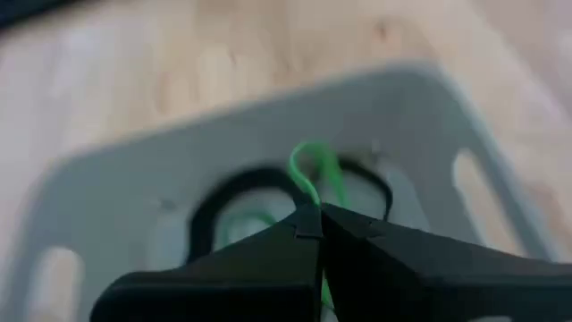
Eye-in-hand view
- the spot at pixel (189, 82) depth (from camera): 263mm
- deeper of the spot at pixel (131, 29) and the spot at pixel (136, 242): the spot at pixel (131, 29)
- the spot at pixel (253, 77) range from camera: 247mm
